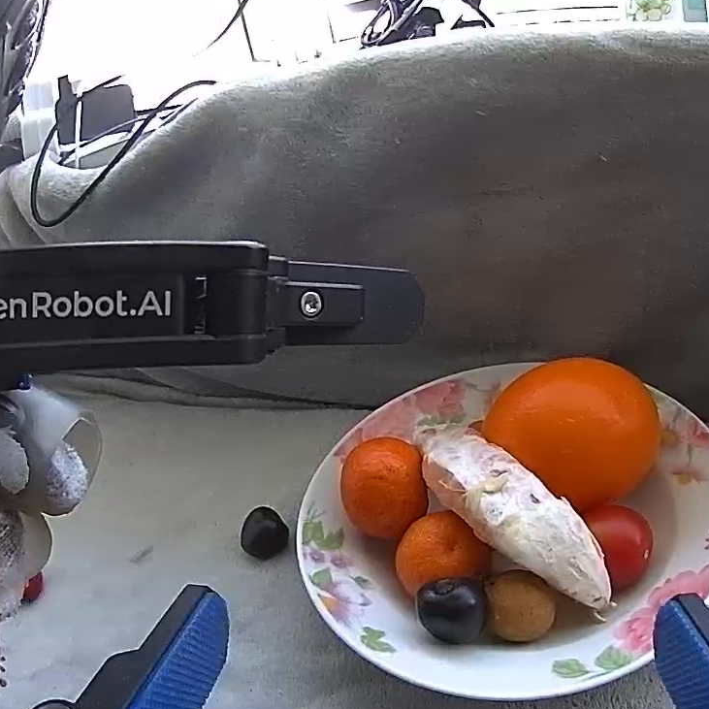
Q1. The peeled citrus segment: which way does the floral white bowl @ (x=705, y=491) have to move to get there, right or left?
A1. Left

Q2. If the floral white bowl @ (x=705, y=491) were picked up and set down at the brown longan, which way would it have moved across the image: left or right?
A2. Left

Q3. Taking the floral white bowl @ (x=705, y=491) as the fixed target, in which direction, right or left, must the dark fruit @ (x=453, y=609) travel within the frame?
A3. Right

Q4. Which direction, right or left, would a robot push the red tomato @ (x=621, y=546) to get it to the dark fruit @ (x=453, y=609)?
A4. Left

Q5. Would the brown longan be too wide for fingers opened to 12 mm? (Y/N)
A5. Y

